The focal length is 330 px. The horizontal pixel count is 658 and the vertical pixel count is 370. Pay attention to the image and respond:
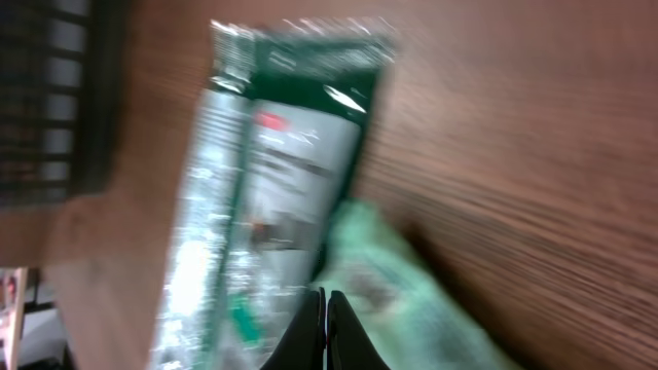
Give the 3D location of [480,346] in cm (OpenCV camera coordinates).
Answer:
(5.2, 5.5, 11.1)

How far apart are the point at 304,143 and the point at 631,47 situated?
0.395 feet

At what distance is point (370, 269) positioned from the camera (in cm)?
13.1

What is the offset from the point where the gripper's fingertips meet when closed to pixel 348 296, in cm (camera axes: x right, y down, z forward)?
(0.9, 1.1, 4.1)

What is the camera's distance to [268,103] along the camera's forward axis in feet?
0.604

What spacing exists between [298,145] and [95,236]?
1.326 feet

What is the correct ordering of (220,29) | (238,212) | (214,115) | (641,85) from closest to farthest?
(641,85), (238,212), (214,115), (220,29)

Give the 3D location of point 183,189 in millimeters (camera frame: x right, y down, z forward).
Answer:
(-116, 4, 272)

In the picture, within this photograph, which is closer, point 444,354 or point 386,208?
point 444,354

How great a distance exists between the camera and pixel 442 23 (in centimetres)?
13.2

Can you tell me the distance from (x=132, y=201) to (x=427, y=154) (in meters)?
0.325

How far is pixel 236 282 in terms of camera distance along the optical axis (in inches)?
7.77

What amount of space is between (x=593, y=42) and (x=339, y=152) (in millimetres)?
96

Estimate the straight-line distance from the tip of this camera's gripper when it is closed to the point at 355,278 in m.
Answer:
0.042

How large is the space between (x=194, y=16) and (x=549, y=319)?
301 mm

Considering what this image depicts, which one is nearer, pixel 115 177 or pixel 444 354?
pixel 444 354

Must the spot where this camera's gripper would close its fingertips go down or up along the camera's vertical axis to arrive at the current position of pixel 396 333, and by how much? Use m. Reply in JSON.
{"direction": "down", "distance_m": 0.020}

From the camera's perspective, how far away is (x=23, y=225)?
0.626 metres

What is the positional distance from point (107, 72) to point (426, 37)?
373 millimetres

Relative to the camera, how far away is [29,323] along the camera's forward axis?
76.45 inches

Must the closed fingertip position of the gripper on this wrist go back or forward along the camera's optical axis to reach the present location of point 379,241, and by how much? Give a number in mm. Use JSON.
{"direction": "forward", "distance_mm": 38}

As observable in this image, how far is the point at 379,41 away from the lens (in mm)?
151

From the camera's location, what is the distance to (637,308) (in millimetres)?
92

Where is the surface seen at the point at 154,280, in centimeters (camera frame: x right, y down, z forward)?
(-15.7, 8.8, 30.5)

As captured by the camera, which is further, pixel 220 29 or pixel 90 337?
pixel 90 337

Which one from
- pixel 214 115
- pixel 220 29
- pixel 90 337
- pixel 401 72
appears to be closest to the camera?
pixel 401 72

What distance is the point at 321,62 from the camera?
17.1 cm
